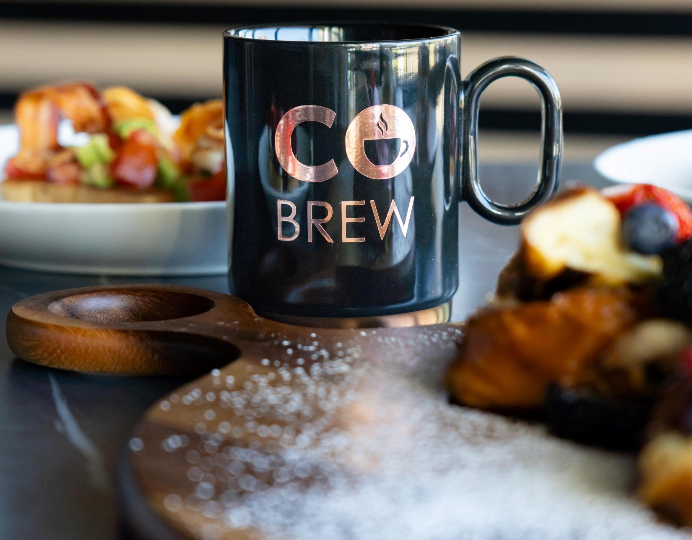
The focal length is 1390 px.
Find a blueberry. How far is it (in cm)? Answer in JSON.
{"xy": [649, 229], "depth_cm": 40.0}
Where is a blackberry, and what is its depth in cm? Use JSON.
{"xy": [597, 417], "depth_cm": 38.0}
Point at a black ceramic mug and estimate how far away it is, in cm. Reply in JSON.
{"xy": [359, 164], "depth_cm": 46.8}
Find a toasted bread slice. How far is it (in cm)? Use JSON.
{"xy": [536, 347], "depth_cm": 39.1}
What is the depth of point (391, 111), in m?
0.471
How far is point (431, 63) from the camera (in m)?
0.482
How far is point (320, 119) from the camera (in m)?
0.467
